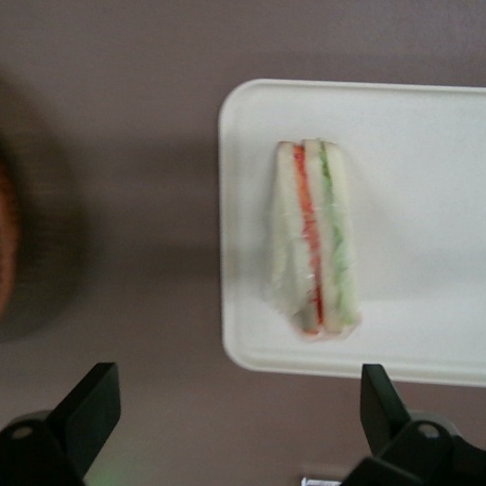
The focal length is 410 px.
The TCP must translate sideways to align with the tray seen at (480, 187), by 18 centimeters to the right.
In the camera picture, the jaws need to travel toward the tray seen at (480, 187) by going up.
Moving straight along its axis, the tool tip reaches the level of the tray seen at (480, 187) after 18 centimeters.
